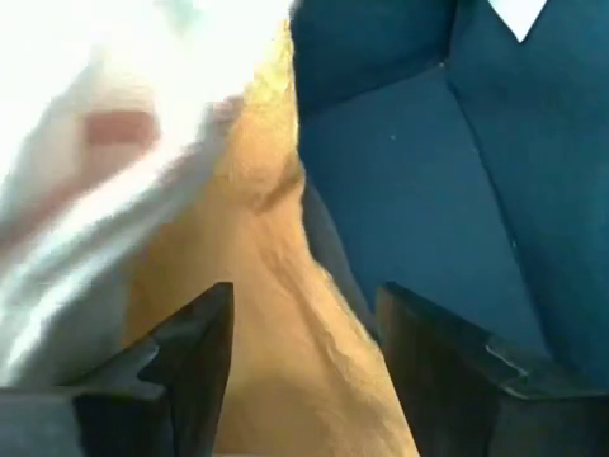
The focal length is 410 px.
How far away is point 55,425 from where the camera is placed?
0.033m

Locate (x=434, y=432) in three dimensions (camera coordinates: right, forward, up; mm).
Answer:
(25, 82, -40)

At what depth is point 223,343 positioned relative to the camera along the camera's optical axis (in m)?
0.087

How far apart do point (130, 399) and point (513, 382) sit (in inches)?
2.07

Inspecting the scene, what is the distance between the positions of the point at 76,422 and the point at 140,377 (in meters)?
0.024

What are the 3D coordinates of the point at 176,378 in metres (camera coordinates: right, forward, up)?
(-0.018, 0.057, -0.022)

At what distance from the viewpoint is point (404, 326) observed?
0.095m

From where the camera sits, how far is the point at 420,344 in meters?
0.087

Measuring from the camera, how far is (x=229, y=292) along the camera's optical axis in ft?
0.305

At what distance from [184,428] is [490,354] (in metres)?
0.050

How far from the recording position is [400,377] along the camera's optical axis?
0.322 ft

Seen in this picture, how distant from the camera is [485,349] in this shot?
70 millimetres

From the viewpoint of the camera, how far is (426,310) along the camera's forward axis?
0.087 metres

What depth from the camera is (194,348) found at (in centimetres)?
6.6

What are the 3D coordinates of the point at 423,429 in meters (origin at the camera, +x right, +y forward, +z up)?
(0.025, 0.089, -0.043)

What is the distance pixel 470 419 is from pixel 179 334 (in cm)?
5.1
